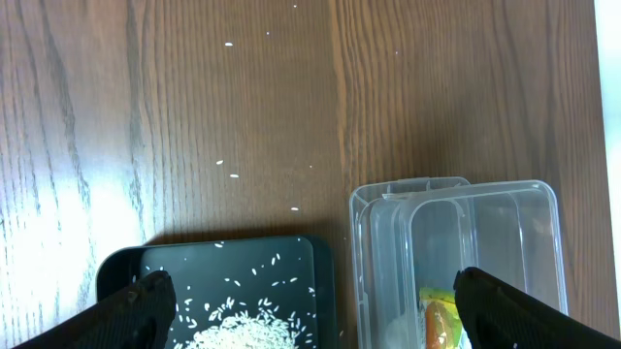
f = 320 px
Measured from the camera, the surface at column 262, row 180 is 308 millimeters away.
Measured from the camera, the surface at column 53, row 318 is 269 millimeters away.
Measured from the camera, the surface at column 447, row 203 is 348 millimeters away.
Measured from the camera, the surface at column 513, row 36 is 372 millimeters away.
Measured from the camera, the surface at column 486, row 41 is 364 millimeters away.
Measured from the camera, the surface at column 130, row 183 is 283 millimeters away.
